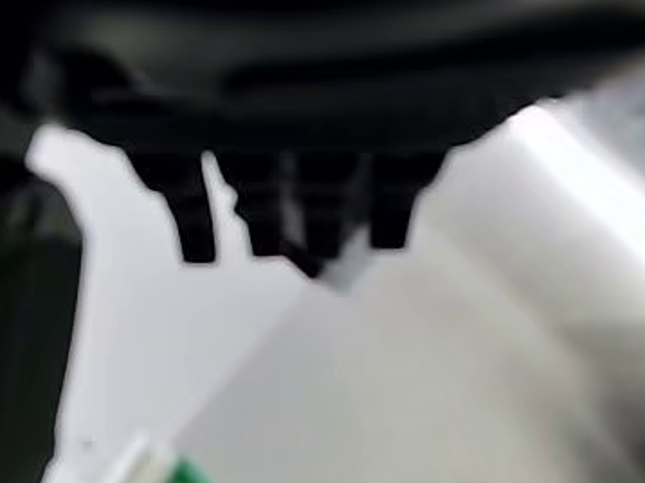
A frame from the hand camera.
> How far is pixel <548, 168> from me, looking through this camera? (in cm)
19.6 centimetres
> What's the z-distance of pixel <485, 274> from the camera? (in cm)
19.3 centimetres
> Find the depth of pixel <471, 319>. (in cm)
18.9 centimetres
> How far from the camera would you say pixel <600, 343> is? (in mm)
161 millimetres
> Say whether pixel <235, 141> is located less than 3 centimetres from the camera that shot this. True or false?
false
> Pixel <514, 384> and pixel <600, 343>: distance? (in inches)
1.1 inches
